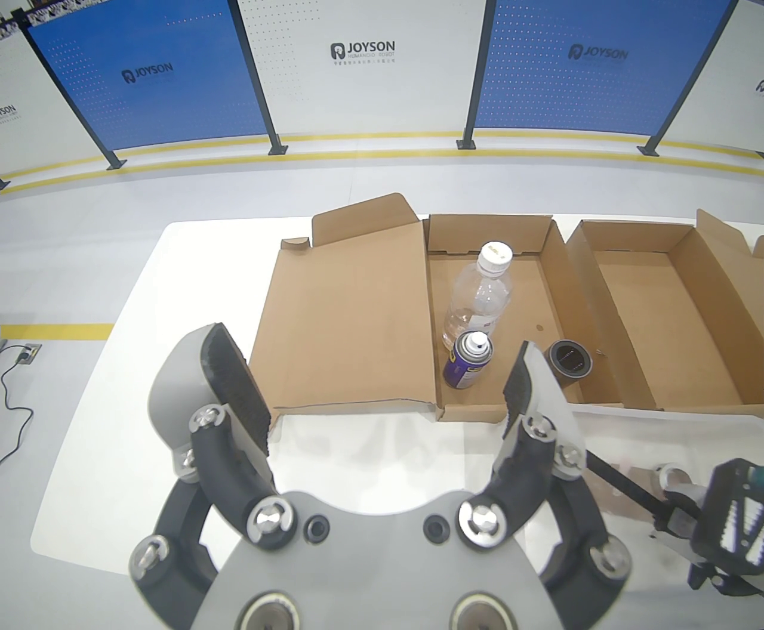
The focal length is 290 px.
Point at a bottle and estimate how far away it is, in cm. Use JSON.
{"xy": [481, 293], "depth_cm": 30.2}
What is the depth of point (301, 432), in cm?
37.9
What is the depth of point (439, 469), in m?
0.35
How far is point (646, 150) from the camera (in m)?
2.08
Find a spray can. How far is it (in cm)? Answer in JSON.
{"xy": [469, 360], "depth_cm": 31.5}
